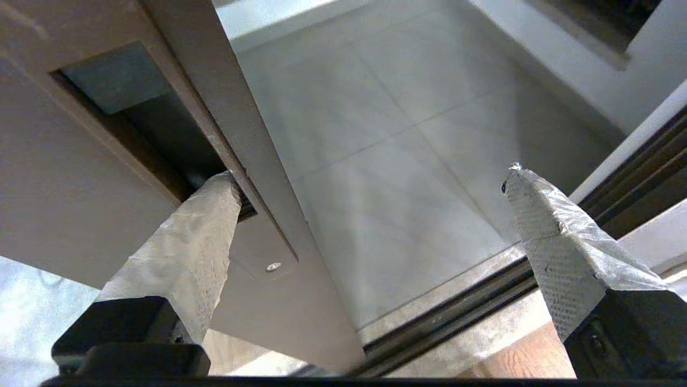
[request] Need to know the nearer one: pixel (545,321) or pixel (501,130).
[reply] pixel (545,321)
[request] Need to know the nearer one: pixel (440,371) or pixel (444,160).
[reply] pixel (440,371)
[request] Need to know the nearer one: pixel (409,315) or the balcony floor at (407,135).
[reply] pixel (409,315)
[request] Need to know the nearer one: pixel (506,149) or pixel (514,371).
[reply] pixel (514,371)
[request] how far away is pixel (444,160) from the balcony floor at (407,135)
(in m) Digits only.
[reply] 0.19
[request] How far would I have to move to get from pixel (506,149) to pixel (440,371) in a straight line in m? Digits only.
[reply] 0.91
